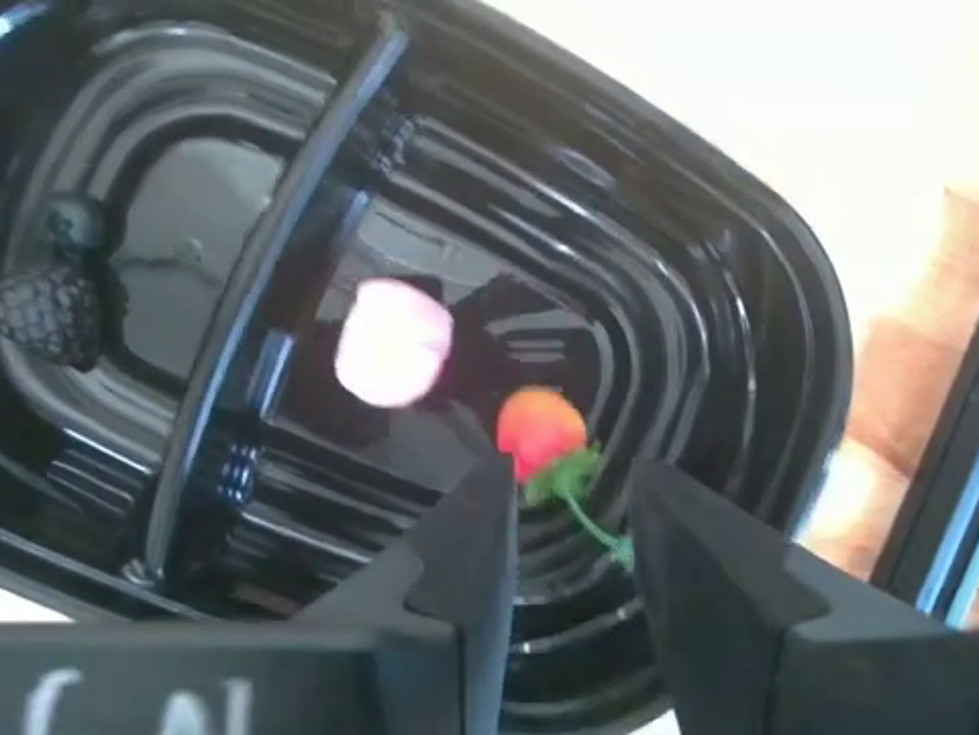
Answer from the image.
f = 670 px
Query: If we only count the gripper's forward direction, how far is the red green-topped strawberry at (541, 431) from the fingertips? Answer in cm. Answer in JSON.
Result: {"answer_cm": 6.9}
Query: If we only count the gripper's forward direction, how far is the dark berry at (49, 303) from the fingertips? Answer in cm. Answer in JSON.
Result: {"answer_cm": 5.7}
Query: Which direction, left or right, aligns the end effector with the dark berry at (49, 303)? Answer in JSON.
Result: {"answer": "left"}
